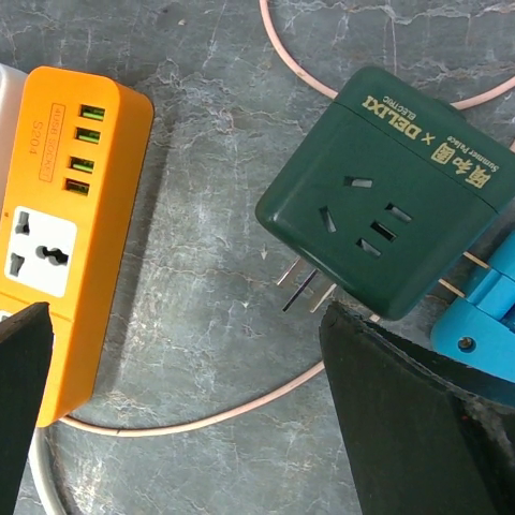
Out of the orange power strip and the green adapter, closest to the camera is the green adapter.
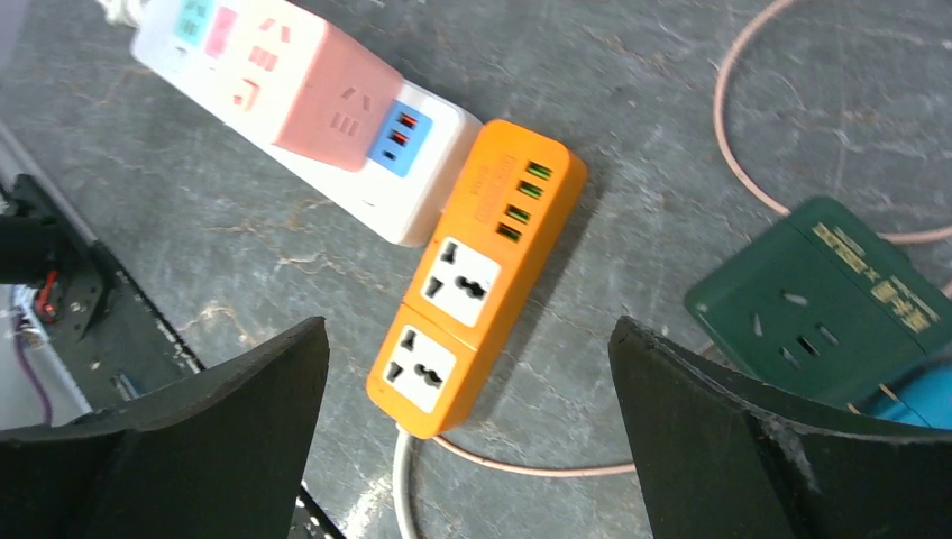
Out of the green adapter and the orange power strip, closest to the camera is the green adapter.
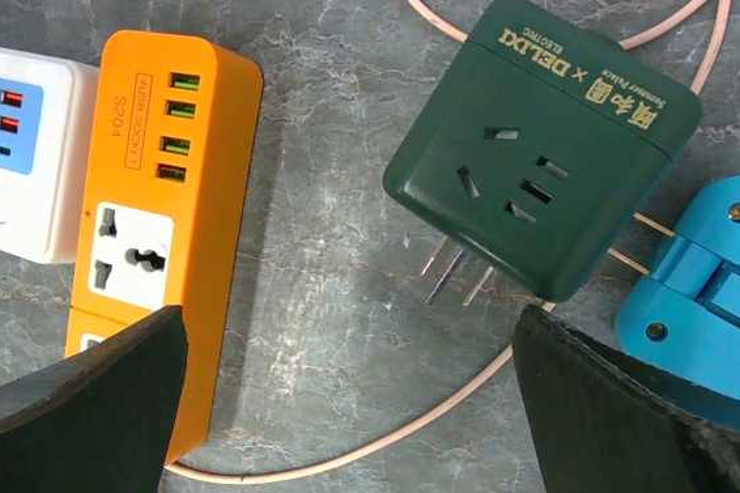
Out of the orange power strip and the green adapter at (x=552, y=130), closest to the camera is the green adapter.
